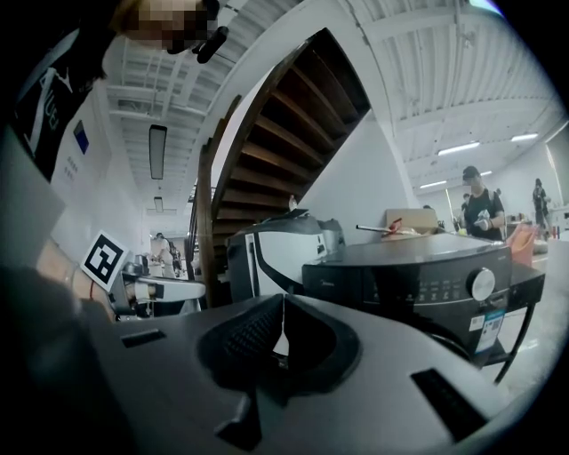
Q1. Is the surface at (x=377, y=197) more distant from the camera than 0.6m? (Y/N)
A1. Y.

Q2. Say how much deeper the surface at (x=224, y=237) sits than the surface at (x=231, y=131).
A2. Approx. 0.64m.

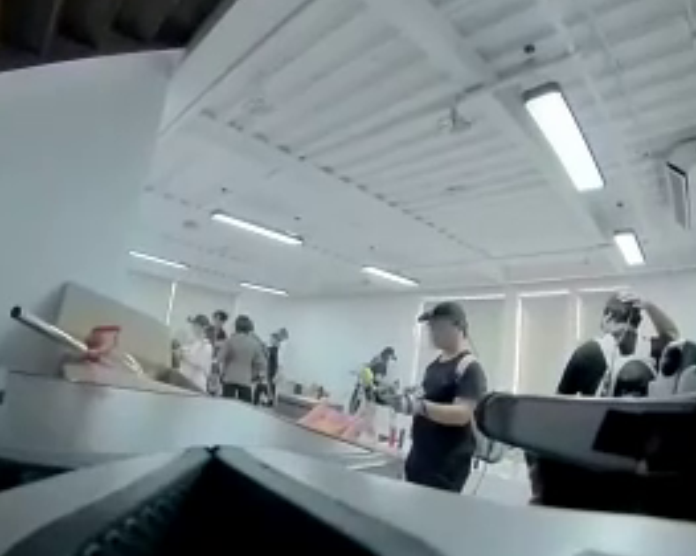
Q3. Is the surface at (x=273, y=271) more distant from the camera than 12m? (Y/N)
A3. N.

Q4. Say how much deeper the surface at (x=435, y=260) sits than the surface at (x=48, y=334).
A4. Approx. 5.12m.

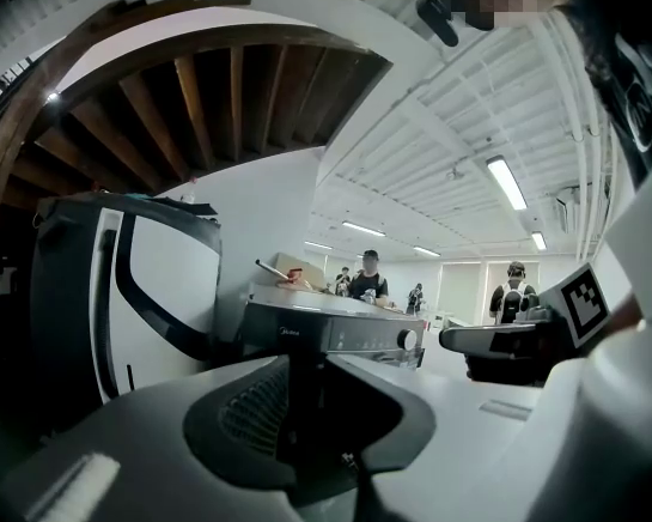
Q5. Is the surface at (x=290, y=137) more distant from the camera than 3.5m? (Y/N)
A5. N.

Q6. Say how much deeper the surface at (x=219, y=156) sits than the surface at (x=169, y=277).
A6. Approx. 1.06m.

